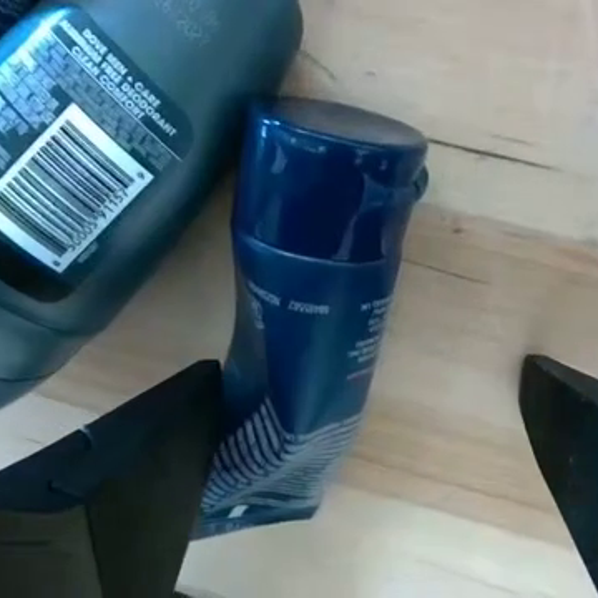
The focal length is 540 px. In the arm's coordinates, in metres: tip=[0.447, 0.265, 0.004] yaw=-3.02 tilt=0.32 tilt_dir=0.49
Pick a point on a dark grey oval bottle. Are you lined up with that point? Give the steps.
Dark grey oval bottle: at (35, 198)
Where the gripper would land: (392, 365)
Gap right in the image ≈ -0.050 m
Gap up in the image ≈ 0.042 m
Image right, in the arm's axes = (cos(yaw), sin(yaw)) = (cos(-3.02), sin(-3.02)) = (-0.993, -0.121)
Image up, in the arm's axes = (-sin(yaw), cos(yaw)) = (0.121, -0.993)
Move = gap right × image right + gap up × image up = -0.050 × (-0.993, -0.121) + 0.042 × (0.121, -0.993) = (0.055, -0.036) m
Target = tip + move = (0.447, 0.265) + (0.055, -0.036) = (0.502, 0.229) m
Distance to move = √(0.055² + (-0.036)²) = 0.066 m
Lined up (within 0.02 m)? 0.066 ≥ 0.02, so no
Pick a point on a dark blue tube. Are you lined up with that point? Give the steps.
Dark blue tube: at (308, 316)
Where the gripper would land: (392, 365)
Gap right in the image ≈ -0.009 m
Gap up in the image ≈ 0.025 m
Image right, in the arm's axes = (cos(yaw), sin(yaw)) = (cos(-3.02), sin(-3.02)) = (-0.993, -0.121)
Image up, in the arm's axes = (-sin(yaw), cos(yaw)) = (0.121, -0.993)
Move = gap right × image right + gap up × image up = -0.009 × (-0.993, -0.121) + 0.025 × (0.121, -0.993) = (0.012, -0.024) m
Target = tip + move = (0.447, 0.265) + (0.012, -0.024) = (0.459, 0.241) m
Distance to move = √(0.012² + (-0.024)²) = 0.027 m
Lined up (within 0.02 m)? 0.027 ≥ 0.02, so no
